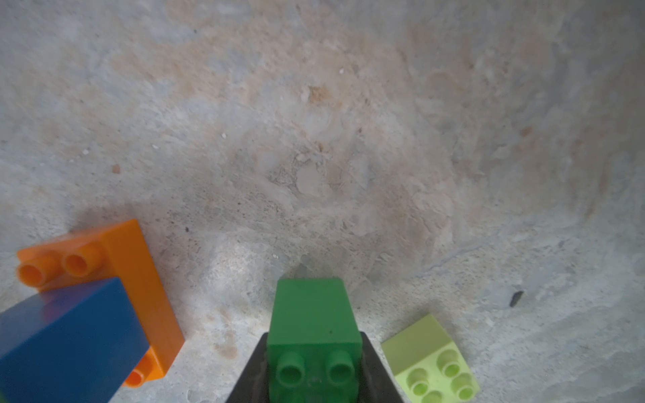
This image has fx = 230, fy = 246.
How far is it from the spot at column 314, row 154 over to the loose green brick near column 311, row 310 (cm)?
5.9 cm
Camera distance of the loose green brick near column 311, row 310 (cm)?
8.9 cm
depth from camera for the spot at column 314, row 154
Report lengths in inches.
3.8 in
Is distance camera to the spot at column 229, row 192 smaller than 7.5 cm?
no
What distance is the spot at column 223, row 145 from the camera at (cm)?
9.4 cm
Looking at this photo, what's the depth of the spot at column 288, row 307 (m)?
0.091 m
